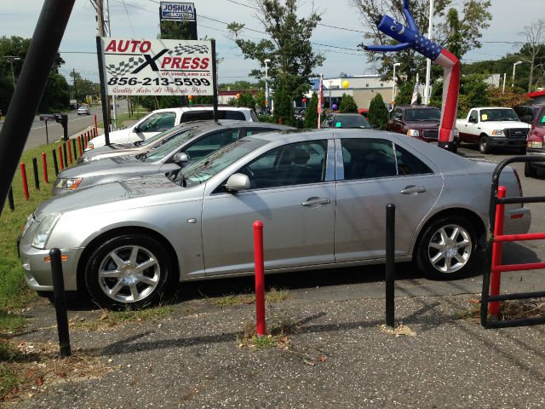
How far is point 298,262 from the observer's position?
4.86 metres

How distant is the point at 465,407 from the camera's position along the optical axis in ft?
10.00

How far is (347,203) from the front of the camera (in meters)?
4.89

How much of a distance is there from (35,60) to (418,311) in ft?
11.5

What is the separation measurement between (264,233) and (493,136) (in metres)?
16.3

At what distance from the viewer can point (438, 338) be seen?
12.8 ft

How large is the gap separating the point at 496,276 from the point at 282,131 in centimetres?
270

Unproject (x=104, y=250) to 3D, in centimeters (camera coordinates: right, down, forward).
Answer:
(-145, 40, 437)

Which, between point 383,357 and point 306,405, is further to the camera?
point 383,357

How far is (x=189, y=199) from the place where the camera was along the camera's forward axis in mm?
4609

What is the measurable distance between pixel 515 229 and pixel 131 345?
13.4ft

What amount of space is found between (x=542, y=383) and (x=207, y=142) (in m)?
6.08

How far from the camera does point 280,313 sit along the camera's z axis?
173 inches

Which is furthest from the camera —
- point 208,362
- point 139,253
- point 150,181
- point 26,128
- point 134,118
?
point 134,118

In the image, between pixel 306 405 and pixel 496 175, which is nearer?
pixel 306 405

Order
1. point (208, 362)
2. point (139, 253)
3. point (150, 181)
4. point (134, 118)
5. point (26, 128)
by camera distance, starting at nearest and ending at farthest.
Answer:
point (26, 128) < point (208, 362) < point (139, 253) < point (150, 181) < point (134, 118)

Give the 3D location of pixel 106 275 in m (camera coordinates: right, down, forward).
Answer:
(-1.44, 0.62, 4.41)

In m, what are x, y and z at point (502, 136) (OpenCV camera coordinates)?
(8.35, -2.45, 18.34)

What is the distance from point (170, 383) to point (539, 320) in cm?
280

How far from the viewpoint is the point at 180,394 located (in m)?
3.21

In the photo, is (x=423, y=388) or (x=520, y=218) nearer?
(x=423, y=388)

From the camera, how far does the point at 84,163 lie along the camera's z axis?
8852 millimetres

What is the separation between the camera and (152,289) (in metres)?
4.54
